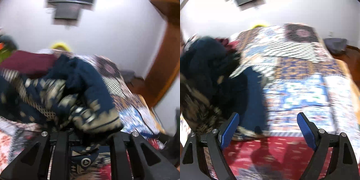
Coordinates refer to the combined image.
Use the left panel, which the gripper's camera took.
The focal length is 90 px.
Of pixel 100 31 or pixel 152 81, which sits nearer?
pixel 100 31

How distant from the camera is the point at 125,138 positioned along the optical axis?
6.5 cm

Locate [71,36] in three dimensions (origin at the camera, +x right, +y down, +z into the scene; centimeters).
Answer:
(-27.9, -81.0, 108.2)

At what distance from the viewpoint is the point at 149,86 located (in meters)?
1.778

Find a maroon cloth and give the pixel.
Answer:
[29,62]

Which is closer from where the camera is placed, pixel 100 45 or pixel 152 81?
pixel 100 45

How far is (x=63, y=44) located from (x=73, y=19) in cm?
42.5

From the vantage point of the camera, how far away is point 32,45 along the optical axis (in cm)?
99.8

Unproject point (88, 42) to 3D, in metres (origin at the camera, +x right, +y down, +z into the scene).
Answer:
(-0.030, -0.747, 1.205)

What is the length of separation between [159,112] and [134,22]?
61.65 inches

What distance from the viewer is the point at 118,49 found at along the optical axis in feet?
4.446

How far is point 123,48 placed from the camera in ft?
4.471

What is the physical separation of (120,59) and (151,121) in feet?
4.878

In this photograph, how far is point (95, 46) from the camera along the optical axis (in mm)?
1265

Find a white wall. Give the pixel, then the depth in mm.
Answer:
(104, 30), 1091 mm

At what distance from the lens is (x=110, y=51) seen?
1369 millimetres

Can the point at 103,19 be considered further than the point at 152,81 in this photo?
No

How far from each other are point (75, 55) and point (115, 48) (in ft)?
3.407

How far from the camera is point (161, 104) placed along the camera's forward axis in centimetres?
90.6
